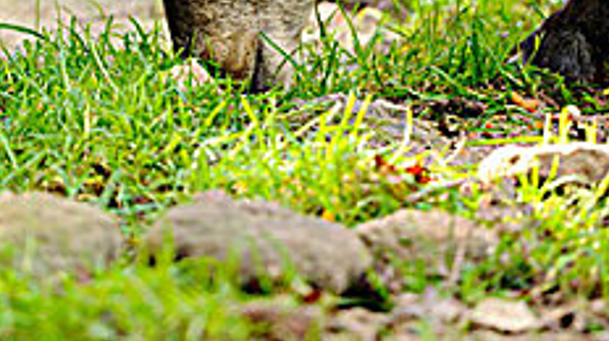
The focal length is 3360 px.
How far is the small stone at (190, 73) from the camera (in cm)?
939.1
